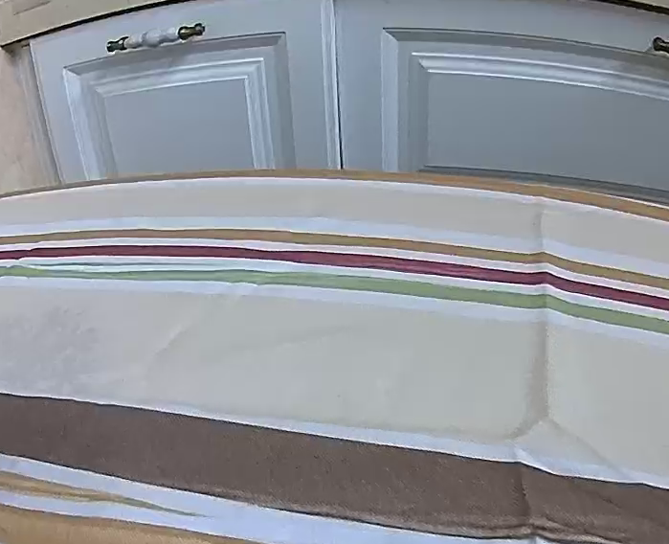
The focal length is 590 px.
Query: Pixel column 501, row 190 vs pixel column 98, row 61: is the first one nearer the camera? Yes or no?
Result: Yes
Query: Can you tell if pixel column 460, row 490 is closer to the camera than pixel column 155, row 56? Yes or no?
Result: Yes
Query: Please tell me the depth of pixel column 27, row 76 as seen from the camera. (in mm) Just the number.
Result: 670
